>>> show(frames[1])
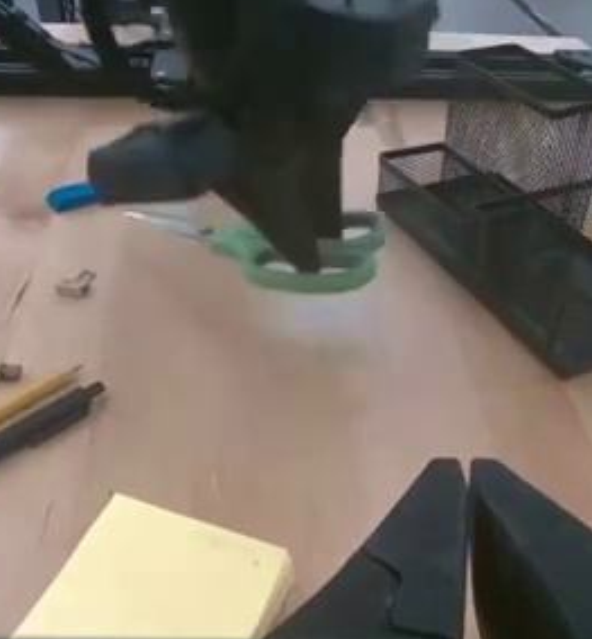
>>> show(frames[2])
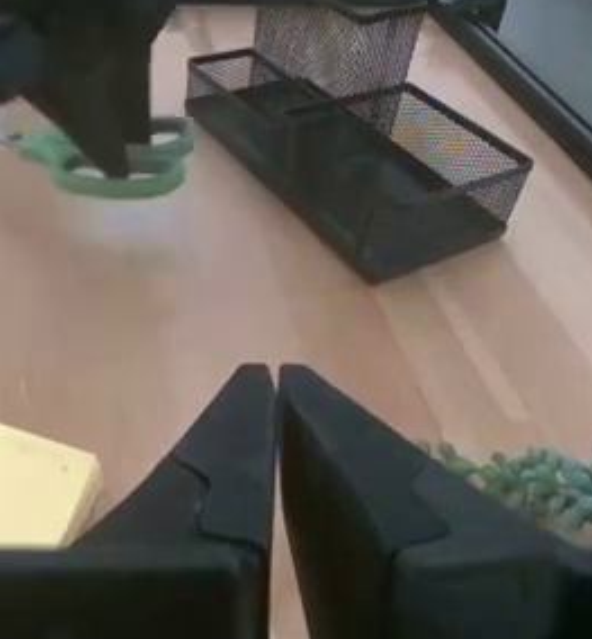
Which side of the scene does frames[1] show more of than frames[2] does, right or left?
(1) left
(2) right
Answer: (1) left
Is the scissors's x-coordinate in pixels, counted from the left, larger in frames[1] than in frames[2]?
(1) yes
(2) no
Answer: (1) yes
